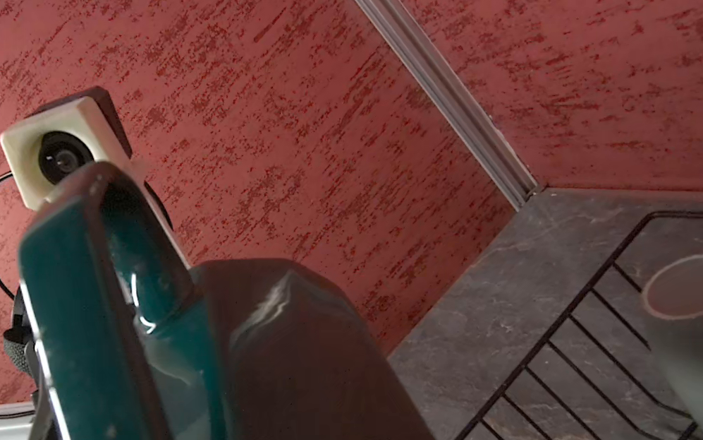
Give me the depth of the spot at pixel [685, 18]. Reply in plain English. About 47.2cm.
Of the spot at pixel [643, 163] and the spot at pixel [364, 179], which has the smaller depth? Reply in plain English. It looks like the spot at pixel [643, 163] is nearer.
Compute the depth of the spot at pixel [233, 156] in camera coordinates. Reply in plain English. Approximately 69.8cm.
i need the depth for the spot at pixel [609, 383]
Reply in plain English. About 47.1cm.
